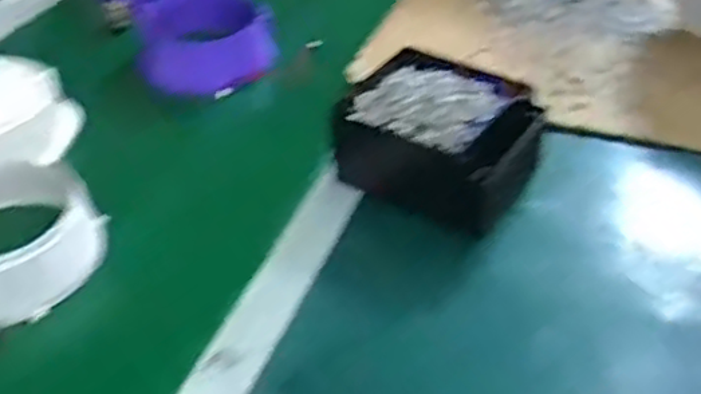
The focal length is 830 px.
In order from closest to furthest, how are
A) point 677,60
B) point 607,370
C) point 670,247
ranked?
point 607,370 → point 670,247 → point 677,60

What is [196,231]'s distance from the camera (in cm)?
85.5

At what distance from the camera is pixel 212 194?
33.82 inches

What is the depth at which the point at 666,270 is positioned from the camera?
582mm

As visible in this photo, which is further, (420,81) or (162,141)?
(162,141)

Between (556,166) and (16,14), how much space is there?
59.0cm

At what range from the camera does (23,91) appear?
28.31 inches

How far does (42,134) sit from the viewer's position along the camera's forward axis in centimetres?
72.3

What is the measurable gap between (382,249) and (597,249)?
0.158 m

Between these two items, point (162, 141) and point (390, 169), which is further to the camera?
point (162, 141)

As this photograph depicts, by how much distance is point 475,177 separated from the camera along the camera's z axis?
1.940 feet

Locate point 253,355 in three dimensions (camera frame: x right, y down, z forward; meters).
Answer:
(-0.059, 0.099, 0.540)

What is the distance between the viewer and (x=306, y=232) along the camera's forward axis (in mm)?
620

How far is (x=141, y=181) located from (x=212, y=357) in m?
0.330

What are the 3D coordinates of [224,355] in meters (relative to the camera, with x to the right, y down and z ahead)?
(-0.078, 0.100, 0.548)

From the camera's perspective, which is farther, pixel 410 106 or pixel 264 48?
pixel 264 48

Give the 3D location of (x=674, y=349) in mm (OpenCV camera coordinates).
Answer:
(215, 101, 539)

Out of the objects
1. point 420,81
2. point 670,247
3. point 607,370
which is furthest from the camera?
point 420,81

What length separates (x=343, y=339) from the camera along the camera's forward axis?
1.791ft

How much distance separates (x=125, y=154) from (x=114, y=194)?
4.0 centimetres

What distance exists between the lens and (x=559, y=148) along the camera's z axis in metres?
0.686

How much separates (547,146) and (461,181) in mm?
127

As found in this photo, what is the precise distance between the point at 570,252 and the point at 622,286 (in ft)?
0.146
